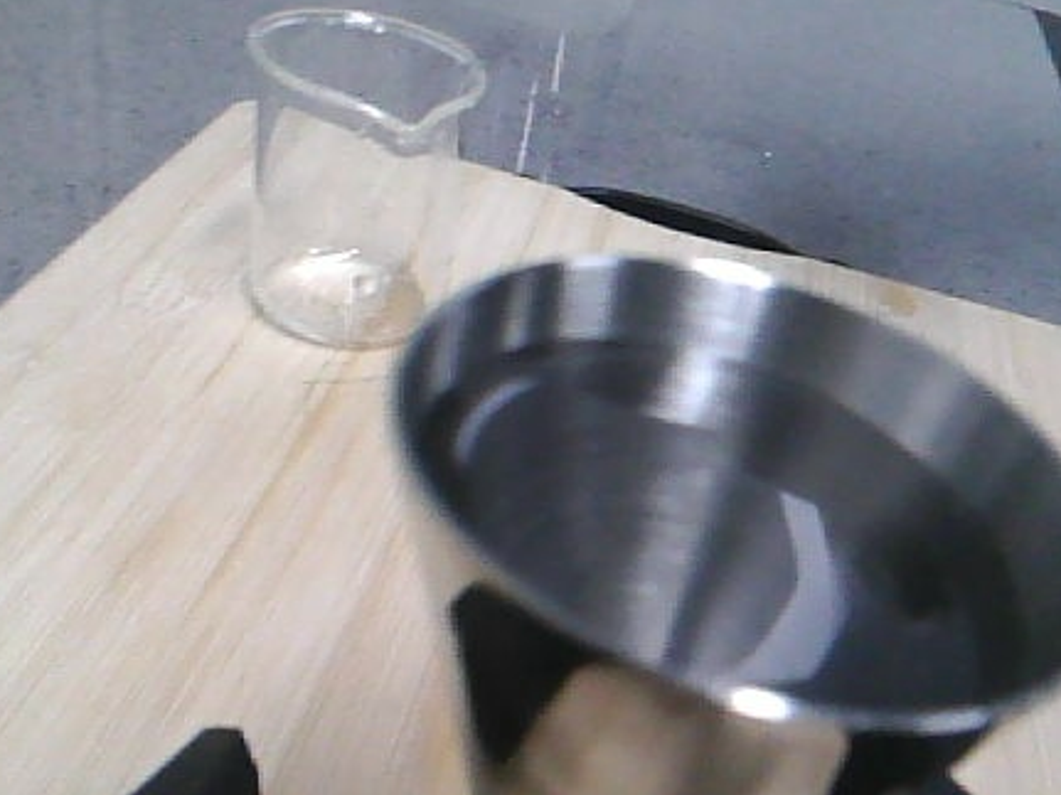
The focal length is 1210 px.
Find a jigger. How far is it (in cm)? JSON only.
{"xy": [752, 559], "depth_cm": 9.5}
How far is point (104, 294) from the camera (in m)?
0.276
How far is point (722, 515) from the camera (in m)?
0.097
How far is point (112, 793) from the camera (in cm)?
17.9
